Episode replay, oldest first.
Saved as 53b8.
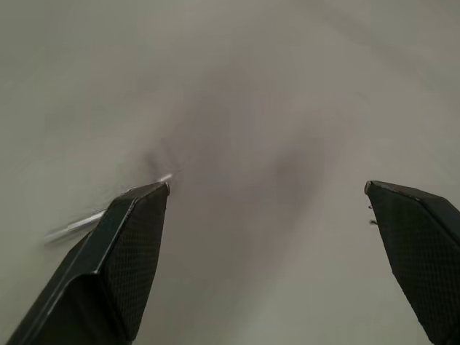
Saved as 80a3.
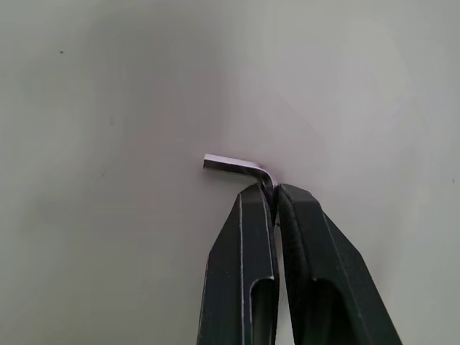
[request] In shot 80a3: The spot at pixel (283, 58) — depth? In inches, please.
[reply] Somewhere near 4.1 inches.
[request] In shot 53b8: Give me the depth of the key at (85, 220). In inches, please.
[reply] Around 5.4 inches.
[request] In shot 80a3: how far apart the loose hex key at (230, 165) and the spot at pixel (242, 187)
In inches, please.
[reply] I'd say 0.3 inches.
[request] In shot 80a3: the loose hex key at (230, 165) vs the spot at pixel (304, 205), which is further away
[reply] The loose hex key at (230, 165) is the farther one.
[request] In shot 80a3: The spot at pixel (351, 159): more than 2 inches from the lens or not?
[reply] Yep.
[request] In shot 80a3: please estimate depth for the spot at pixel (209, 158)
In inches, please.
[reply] Depth: 3.9 inches.
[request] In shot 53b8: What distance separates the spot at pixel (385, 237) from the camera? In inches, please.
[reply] 3.5 inches or so.
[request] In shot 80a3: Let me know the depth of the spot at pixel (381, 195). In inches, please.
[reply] The depth is 4.0 inches.
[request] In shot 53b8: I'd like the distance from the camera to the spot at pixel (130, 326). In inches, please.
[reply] Looks like 2.6 inches.
